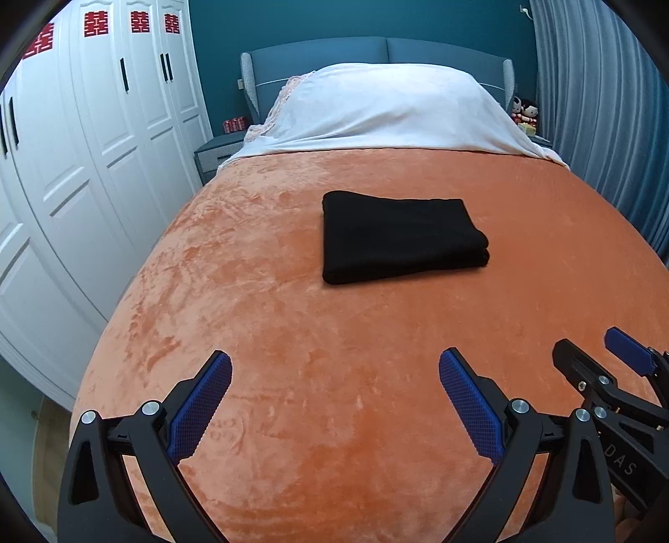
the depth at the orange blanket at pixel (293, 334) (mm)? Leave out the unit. 349
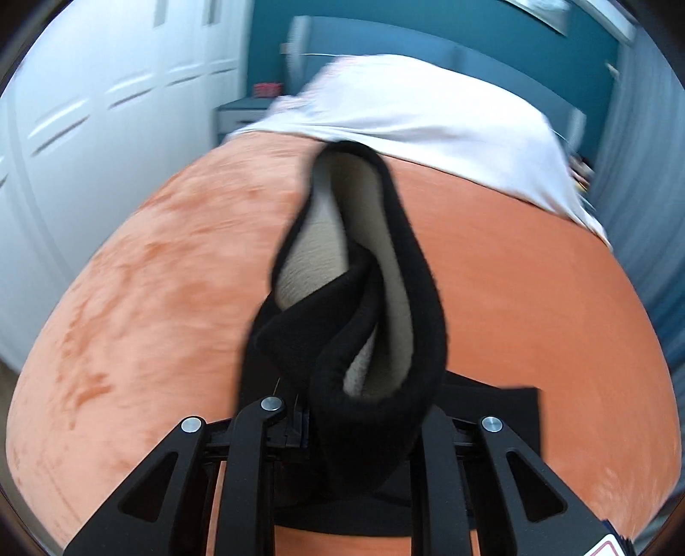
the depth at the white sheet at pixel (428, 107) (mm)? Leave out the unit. 746
